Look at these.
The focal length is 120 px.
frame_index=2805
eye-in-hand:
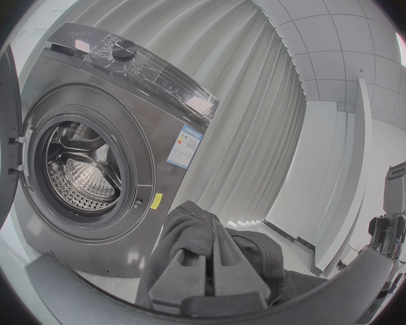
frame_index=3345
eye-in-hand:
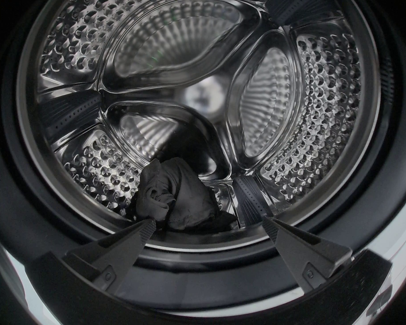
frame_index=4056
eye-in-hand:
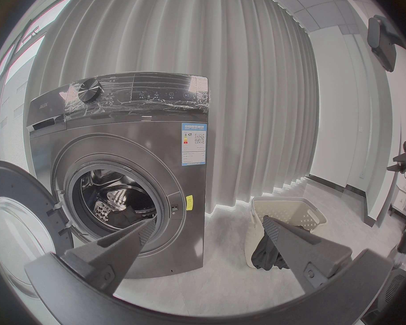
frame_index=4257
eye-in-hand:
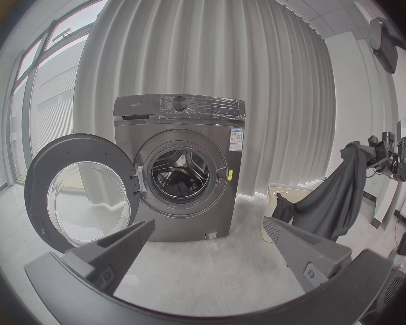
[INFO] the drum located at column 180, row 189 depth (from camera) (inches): 26.4
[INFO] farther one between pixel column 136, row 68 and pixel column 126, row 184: pixel column 136, row 68
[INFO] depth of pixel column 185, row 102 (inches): 16.7
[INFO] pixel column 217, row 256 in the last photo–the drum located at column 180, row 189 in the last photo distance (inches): 18.4
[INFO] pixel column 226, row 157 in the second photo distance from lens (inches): 12.2
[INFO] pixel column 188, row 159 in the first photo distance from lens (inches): 13.0
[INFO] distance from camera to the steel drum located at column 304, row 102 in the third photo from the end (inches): 8.1
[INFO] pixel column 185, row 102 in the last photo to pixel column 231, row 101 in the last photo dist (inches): 8.0
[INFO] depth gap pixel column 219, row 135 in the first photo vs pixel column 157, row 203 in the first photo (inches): 24.3
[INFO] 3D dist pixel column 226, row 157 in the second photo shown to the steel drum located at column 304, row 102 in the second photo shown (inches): 10.1
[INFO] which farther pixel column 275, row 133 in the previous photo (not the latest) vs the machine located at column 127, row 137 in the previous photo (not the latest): pixel column 275, row 133 in the previous photo (not the latest)
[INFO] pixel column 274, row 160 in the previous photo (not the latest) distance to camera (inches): 44.1
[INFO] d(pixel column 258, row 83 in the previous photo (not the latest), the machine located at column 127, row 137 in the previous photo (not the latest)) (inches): 40.6
